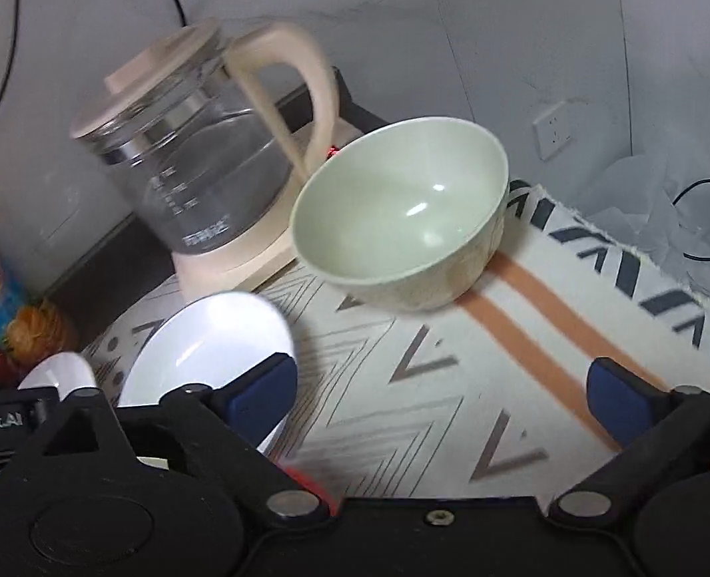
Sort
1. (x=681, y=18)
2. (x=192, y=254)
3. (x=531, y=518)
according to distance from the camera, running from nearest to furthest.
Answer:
(x=531, y=518)
(x=192, y=254)
(x=681, y=18)

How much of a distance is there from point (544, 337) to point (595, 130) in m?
0.726

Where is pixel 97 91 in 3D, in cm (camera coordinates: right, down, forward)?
(-27.1, -18.8, 42.8)

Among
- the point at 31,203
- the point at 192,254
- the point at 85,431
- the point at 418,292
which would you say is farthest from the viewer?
the point at 31,203

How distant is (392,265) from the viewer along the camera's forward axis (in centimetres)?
36.5

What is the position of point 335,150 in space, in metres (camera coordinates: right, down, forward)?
(-0.019, -0.122, 0.428)

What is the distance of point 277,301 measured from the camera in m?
0.394

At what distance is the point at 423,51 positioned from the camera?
1.904 ft

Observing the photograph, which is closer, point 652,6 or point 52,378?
point 52,378

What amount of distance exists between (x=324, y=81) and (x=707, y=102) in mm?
719

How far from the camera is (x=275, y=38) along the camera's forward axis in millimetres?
321

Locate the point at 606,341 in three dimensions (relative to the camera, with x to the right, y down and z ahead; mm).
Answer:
(144, 33, 260)

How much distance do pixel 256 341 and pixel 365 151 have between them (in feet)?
0.533

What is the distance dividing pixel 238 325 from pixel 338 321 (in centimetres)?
8.0

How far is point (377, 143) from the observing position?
0.356 meters

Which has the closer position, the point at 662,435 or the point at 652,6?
the point at 662,435

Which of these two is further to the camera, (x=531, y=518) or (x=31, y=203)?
(x=31, y=203)

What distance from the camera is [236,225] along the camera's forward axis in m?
0.376

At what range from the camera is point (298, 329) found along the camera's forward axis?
1.204 feet

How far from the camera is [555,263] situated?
0.301 meters

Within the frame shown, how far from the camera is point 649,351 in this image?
24.4cm

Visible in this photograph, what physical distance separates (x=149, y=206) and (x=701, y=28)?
810mm
